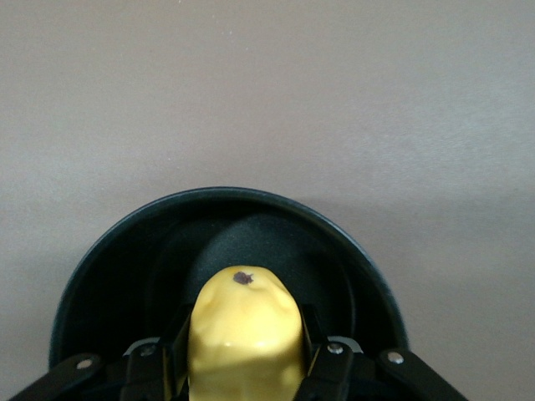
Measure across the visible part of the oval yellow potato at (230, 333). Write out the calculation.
Actual size ≈ 4.3 cm
Edge pixels: (189, 333), (302, 333)
Size in the image = 302 − 189 = 113 px
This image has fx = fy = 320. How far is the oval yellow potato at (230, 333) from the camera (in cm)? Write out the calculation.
Depth = focal length × actual size ÷ size in the image = 320 × 4.3 ÷ 113 = 12.2 cm
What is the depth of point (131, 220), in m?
0.152
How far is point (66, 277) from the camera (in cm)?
24.3
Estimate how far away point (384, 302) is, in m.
0.145
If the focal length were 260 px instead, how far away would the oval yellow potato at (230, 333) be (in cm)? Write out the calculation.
Depth = focal length × actual size ÷ size in the image = 260 × 4.3 ÷ 113 = 9.9 cm
